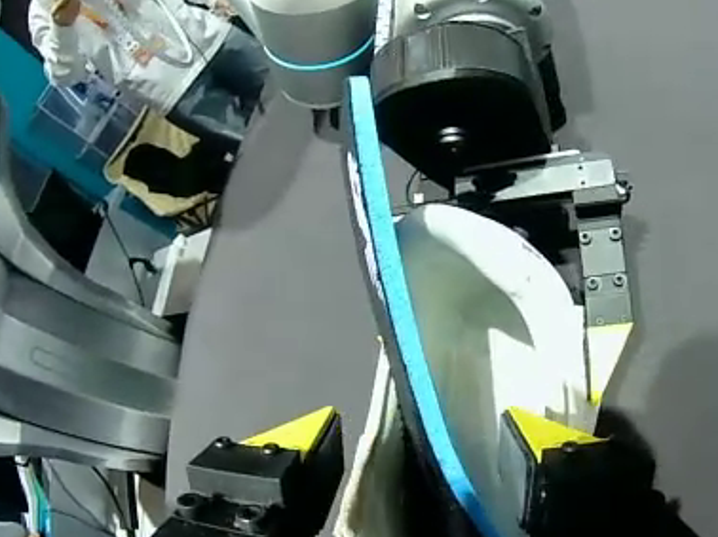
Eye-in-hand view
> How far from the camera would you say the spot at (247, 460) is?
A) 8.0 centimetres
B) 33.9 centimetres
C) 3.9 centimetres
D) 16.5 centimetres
A
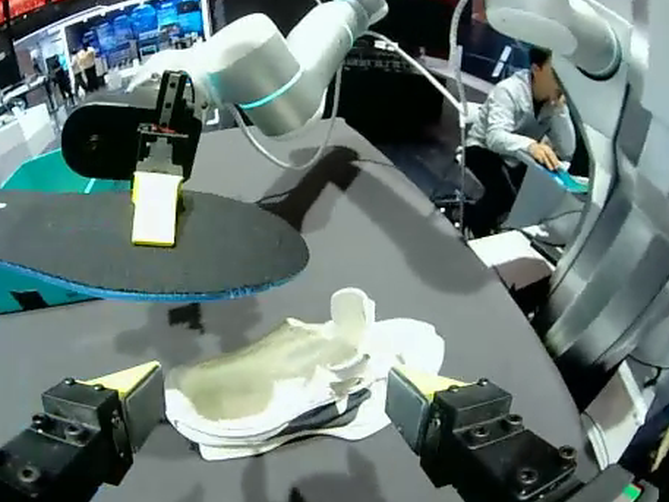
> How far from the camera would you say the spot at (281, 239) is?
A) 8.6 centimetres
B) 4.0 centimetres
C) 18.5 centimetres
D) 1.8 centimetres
C
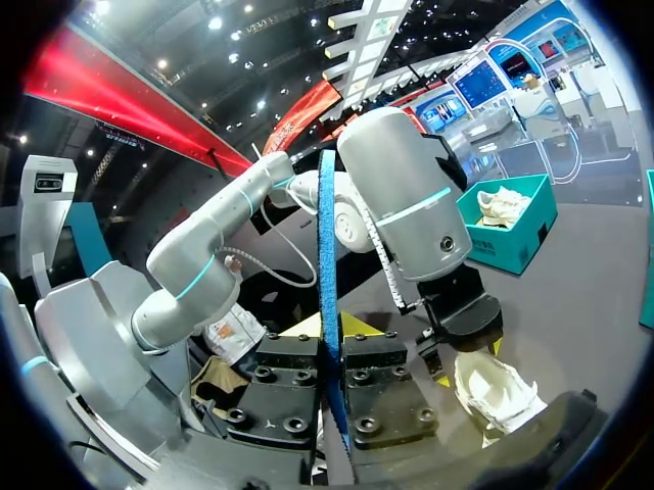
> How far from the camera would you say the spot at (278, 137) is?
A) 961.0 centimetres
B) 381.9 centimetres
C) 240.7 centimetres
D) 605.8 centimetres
D
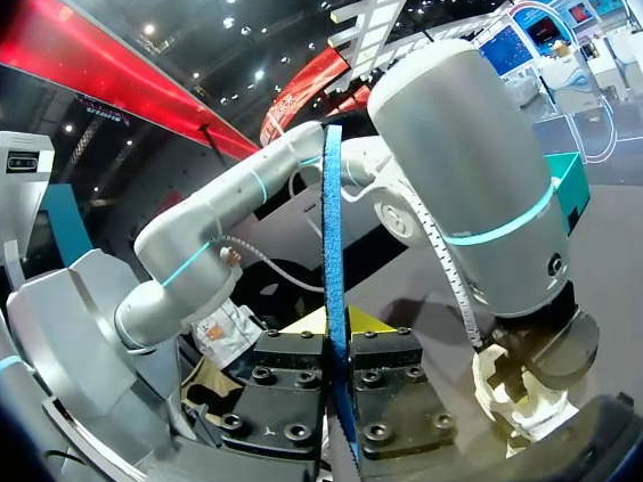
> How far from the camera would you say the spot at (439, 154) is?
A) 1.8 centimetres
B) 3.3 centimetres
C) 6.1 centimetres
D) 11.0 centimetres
D
